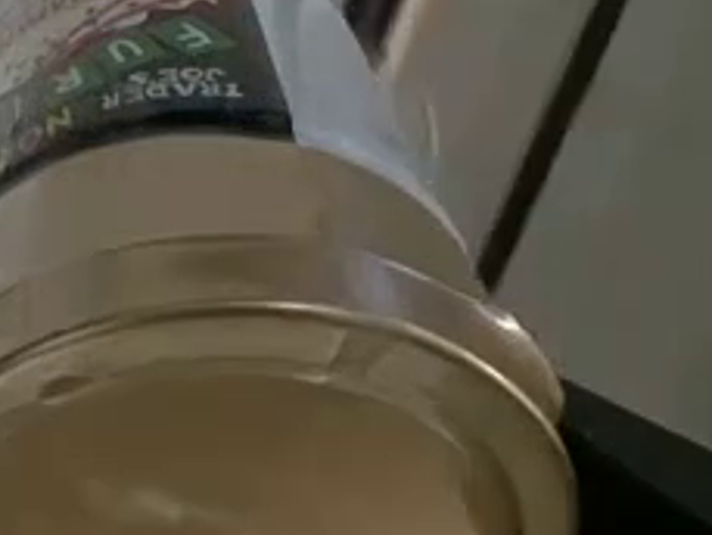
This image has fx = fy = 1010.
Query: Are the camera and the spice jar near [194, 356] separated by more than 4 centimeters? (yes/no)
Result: yes
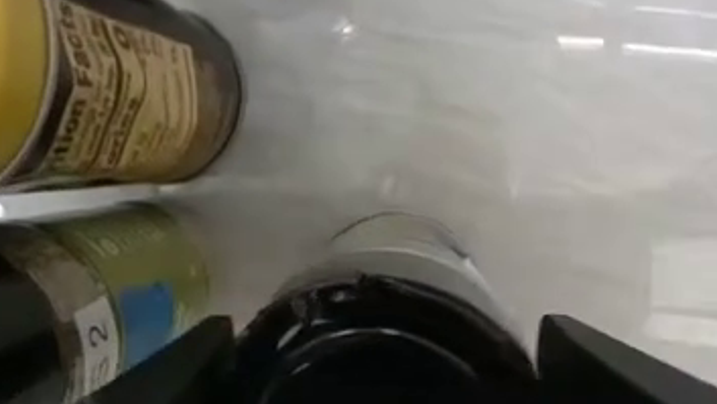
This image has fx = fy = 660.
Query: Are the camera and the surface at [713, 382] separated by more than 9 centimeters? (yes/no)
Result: yes
